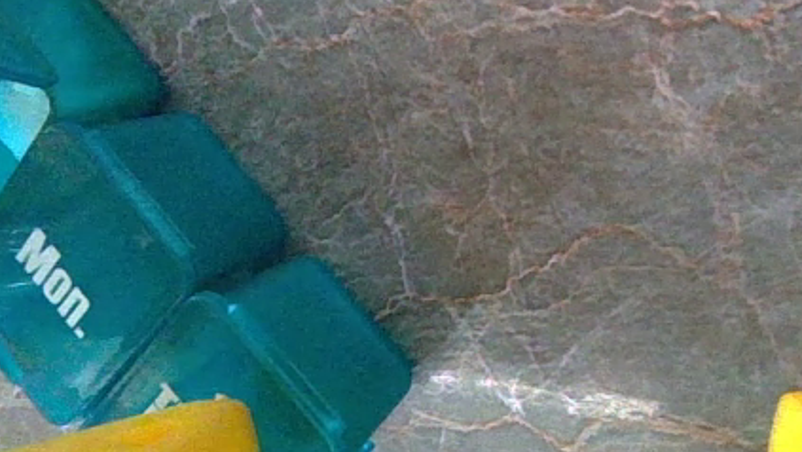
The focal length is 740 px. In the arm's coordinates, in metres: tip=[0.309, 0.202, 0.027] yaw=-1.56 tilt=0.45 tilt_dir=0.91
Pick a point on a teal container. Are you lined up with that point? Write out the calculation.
Teal container: at (118, 221)
Where the gripper would land: (539, 388)
Offset right in the picture ≈ -0.048 m
Offset up in the picture ≈ 0.026 m
Picture right, in the arm's axes = (cos(yaw), sin(yaw)) = (cos(-1.56), sin(-1.56)) = (0.011, -1.000)
Picture up, in the arm's axes = (-sin(yaw), cos(yaw)) = (1.000, 0.011)
Move = offset right · picture right + offset up · picture up = -0.048 · (0.011, -1.000) + 0.026 · (1.000, 0.011) = (0.025, 0.048) m
Goal = tip + move = (0.309, 0.202) + (0.025, 0.048) = (0.334, 0.250) m
Distance to move = √(0.025² + 0.048²) = 0.054 m
Lined up (within 0.02 m)? 0.054 ≥ 0.02, so no
